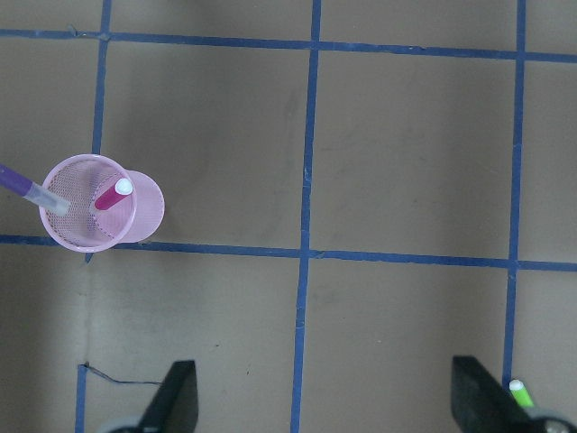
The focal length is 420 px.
The end-effector-frame vertical offset from the gripper line to the pink cup @ (x=149, y=212) comes out to 0.032 m up.
Horizontally, the purple pen @ (x=20, y=183) is offset from the gripper to the left.
The lateral offset of the pink cup @ (x=149, y=212) from the gripper fingertips is 0.158 m left.
The vertical component of the purple pen @ (x=20, y=183)'s offset from the gripper axis, in the wrist image, is 0.065 m up.
Relative to the camera, the purple pen @ (x=20, y=183) sits at a depth of 0.324 m.
